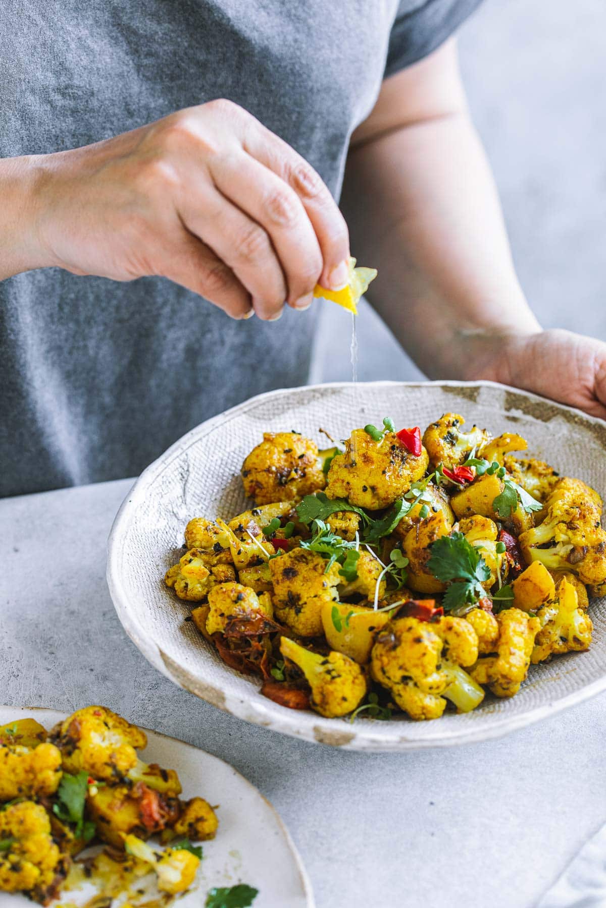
> The fresh herb garnish seen at (458, 572) or the surface at (19, 2), farther from camera?
the surface at (19, 2)
> Work out which of the cauliflower floret seen at (427, 665) and the lemon wedge is closer to the camera.
the cauliflower floret
> i need the depth for the surface at (184, 30)
Roughly is fine.
72 cm
> Tell me the distance from the camera to the surface at (546, 545). Roughly is fine.
60 cm
> Checking: how far is the surface at (379, 447) from my camera right now? Roughly is fine.
60 cm
